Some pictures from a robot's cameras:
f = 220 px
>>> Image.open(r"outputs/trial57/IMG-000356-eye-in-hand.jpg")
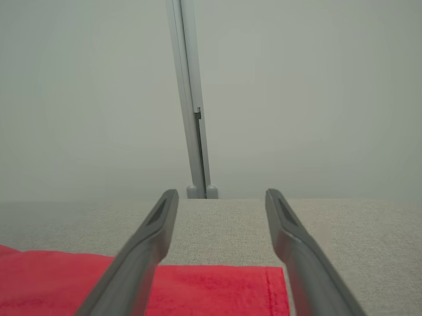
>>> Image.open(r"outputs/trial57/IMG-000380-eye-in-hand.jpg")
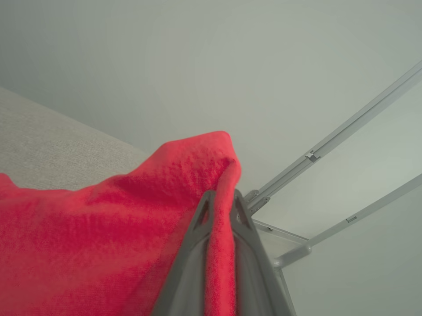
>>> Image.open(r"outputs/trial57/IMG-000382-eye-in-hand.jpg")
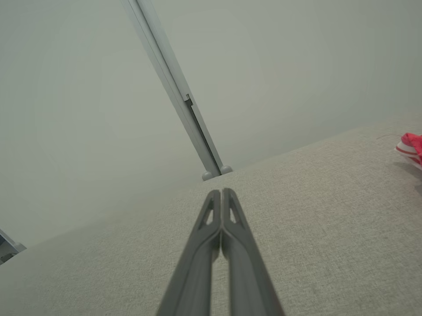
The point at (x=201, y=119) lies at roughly 694 millimeters from the camera.
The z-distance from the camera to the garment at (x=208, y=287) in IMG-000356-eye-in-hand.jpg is 202 millimeters.
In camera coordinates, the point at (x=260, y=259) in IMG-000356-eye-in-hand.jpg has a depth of 248 millimeters.
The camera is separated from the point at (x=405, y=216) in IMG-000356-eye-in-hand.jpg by 319 millimeters.
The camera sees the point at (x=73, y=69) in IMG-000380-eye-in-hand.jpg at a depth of 534 millimeters.
